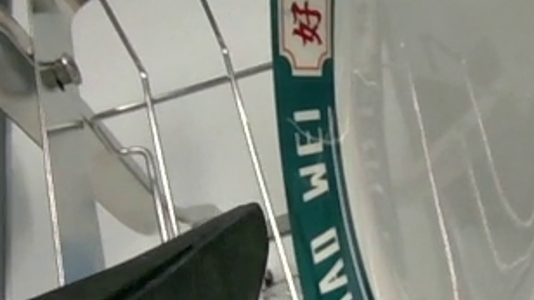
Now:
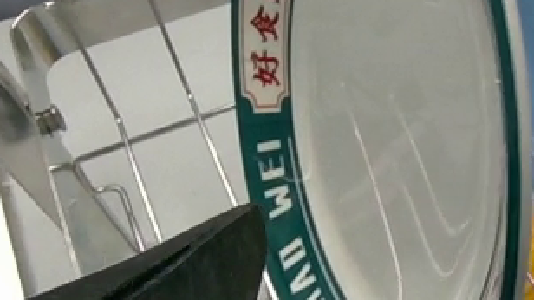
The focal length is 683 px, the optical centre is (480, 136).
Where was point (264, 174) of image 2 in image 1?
[300, 148]
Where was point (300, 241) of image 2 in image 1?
[334, 233]
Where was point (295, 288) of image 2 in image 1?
[324, 288]
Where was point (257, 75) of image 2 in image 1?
[297, 30]
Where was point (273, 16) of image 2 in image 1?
out of view
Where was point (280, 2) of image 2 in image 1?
out of view
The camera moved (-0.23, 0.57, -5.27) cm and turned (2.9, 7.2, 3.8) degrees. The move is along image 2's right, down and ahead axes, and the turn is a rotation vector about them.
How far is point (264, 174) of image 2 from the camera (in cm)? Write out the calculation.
Match in image 1: (300, 148)
Lens distortion: small
Corrected for the turn = (300, 148) rotated by (-2.9, -7.2, -3.8) degrees = (206, 199)
Shift in x = 206 - 264 = -58 px
Pixels from centre = 206 - 480 = -274 px
Depth = (focal length × move right - pixels from centre × move ahead) / shift = (683 × (-0.23) - (-274) × (-5.27)) / (-58) = (-157.09 - 1443.98) / (-58) = -1601.07 / (-58) = 27.6 cm
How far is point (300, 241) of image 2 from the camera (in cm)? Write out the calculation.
Match in image 1: (334, 233)
Lens distortion: small
Corrected for the turn = (334, 233) rotated by (-2.9, -7.2, -3.8) degrees = (248, 286)
Shift in x = 248 - 300 = -52 px
Pixels from centre = 248 - 480 = -232 px
Depth = (focal length × move right - pixels from centre × move ahead) / shift = (683 × (-0.23) - (-232) × (-5.27)) / (-52) = (-157.09 - 1222.64) / (-52) = -1379.73 / (-52) = 26.5 cm
